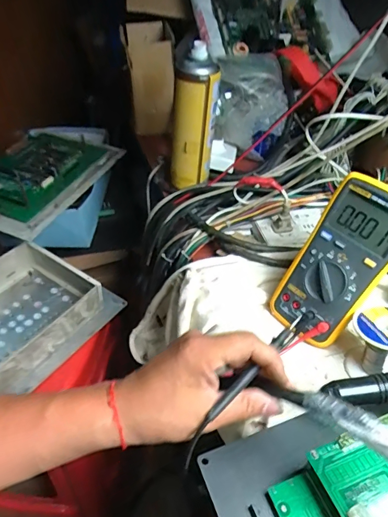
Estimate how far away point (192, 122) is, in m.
0.588
